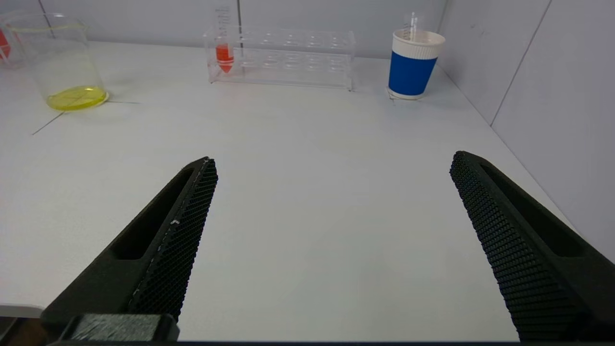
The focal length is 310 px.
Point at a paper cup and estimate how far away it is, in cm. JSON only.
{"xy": [415, 54], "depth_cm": 45.0}
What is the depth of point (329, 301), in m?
0.23
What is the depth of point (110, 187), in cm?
30.7
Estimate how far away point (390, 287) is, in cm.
23.8
